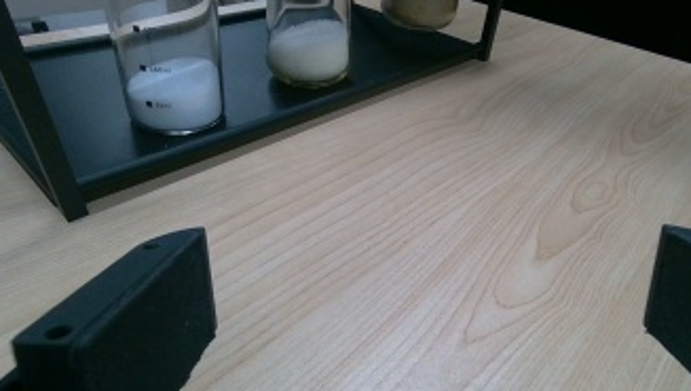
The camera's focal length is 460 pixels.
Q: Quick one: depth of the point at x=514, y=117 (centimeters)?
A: 39.2cm
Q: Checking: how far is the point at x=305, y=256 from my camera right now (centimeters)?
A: 23.1cm
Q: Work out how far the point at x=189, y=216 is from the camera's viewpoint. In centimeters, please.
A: 25.1cm
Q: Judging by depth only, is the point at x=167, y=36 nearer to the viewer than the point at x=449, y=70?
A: yes
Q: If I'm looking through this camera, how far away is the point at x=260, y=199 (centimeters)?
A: 26.8cm
